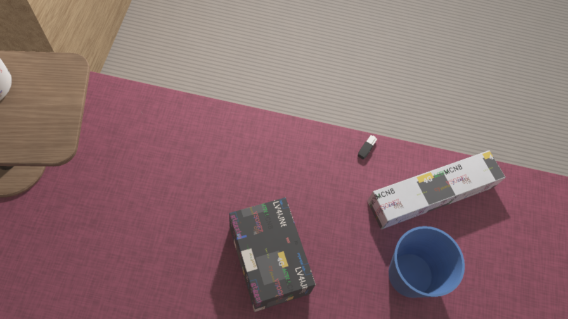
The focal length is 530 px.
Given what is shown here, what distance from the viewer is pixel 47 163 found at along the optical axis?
1.962 ft

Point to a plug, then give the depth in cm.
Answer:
(366, 147), 82.3 cm

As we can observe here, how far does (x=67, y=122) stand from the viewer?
62.1 cm

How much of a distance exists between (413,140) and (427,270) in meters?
1.022

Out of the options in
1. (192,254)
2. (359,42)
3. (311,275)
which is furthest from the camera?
(359,42)

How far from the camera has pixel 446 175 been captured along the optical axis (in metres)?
0.781

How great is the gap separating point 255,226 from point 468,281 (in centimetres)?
31.9

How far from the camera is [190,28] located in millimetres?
1846

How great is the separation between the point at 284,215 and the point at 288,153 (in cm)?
14.0

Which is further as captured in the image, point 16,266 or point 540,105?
point 540,105

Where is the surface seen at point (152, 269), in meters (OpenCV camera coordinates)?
(-0.181, 0.151, 0.728)

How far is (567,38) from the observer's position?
196.7 cm

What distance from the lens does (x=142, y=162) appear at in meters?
0.794

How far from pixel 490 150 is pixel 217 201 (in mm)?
1237

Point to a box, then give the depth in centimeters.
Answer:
(435,189), 77.0 centimeters

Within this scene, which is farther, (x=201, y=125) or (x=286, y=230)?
(x=201, y=125)

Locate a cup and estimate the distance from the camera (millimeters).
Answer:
[426, 263], 759 millimeters

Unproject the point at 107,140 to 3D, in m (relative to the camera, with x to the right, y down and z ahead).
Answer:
(-0.268, -0.028, 0.805)

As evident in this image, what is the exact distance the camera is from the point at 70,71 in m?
0.651

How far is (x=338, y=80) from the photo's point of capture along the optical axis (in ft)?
5.923
